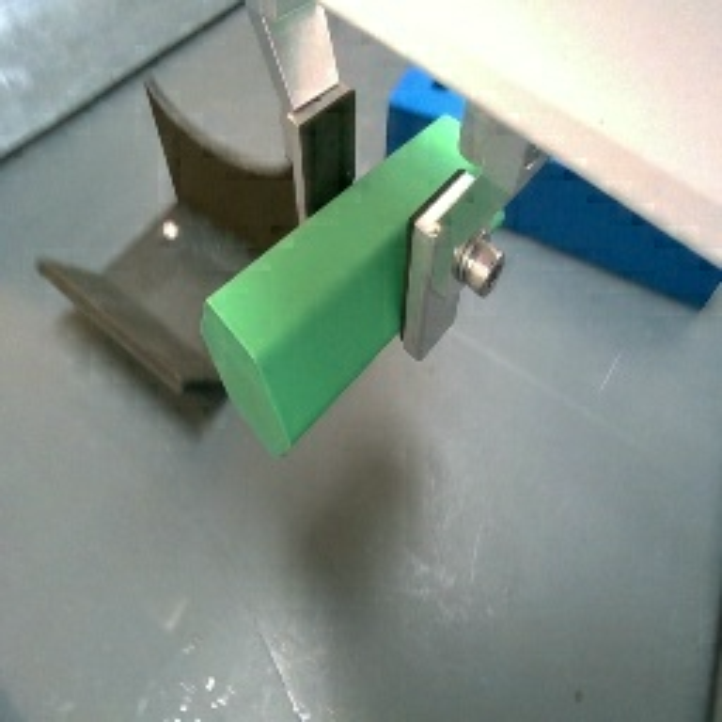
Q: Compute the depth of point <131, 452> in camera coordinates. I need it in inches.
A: Approximately 9.3 in.
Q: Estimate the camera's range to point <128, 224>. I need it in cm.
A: It's roughly 32.3 cm from the lens.
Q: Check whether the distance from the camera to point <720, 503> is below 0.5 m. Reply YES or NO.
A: YES
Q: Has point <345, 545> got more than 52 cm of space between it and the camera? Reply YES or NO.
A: NO
